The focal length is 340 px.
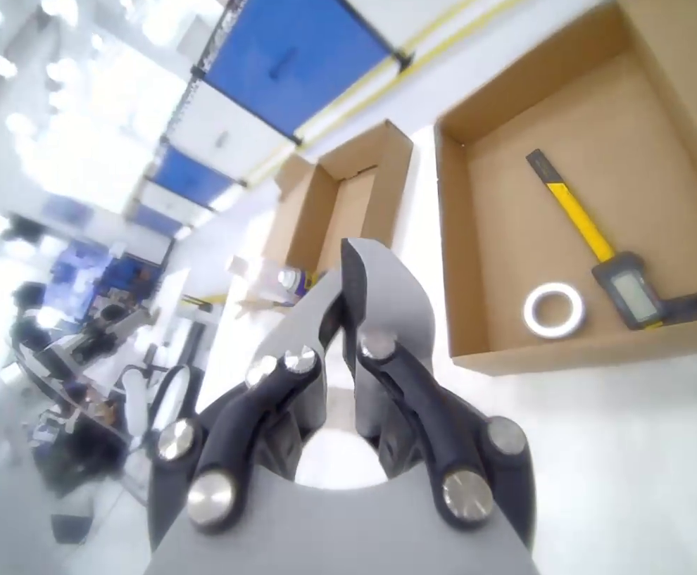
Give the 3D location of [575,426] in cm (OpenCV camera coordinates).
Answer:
(18.7, 11.5, 27.6)

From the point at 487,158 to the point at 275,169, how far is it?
3.784 metres

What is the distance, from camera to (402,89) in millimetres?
2302

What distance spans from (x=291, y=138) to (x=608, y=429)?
3.741 metres

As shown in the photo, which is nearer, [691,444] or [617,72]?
[691,444]

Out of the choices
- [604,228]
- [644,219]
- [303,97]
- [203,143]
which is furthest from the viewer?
[203,143]

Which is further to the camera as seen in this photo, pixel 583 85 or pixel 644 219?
pixel 583 85

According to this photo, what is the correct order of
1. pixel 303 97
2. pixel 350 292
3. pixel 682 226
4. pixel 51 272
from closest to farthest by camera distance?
1. pixel 350 292
2. pixel 682 226
3. pixel 303 97
4. pixel 51 272

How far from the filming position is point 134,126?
12.606 feet

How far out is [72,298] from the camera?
426.1cm

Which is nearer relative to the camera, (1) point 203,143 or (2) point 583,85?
(2) point 583,85

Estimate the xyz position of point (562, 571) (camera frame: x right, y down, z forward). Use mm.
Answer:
(163, 218, 252)

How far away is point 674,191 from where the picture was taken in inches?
10.34

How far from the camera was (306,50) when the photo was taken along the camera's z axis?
249.4cm

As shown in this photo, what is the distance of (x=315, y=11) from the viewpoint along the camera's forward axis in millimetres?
2178

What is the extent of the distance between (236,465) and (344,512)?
0.022m

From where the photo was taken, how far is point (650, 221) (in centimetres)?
27.2

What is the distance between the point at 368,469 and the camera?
0.428m

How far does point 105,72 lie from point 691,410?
4.558 meters

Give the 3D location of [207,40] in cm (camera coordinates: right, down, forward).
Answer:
(-117.3, -203.7, 262.6)

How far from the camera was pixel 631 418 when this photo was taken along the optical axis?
24.9 centimetres

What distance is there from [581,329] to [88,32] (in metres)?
4.383

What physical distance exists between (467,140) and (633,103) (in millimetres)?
188
